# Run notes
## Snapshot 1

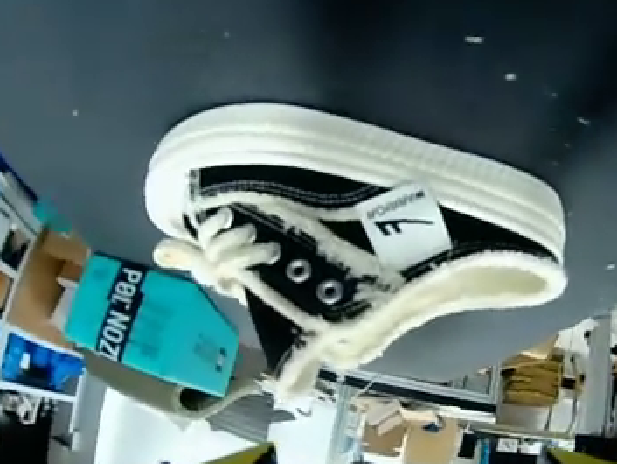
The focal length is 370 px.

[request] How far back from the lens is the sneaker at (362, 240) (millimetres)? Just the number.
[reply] 165
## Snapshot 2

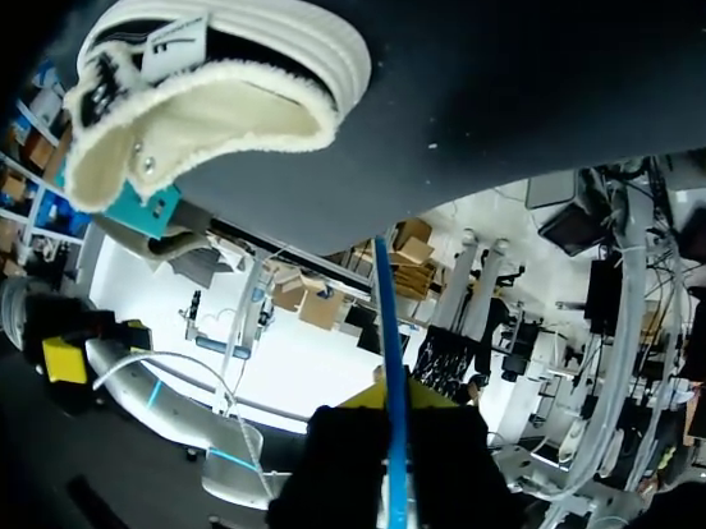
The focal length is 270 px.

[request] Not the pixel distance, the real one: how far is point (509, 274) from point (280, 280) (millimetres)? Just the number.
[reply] 1858
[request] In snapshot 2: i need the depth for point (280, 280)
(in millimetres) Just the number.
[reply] 1595
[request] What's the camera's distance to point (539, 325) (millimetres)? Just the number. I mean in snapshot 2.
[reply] 3088
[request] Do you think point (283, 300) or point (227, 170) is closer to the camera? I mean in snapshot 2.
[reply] point (227, 170)
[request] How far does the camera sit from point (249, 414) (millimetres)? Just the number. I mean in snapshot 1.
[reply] 2805
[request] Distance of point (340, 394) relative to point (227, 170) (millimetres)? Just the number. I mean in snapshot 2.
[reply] 3420
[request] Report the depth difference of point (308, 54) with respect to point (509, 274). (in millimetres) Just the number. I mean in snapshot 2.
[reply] -1966
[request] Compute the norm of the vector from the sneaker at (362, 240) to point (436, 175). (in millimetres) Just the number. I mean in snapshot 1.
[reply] 47
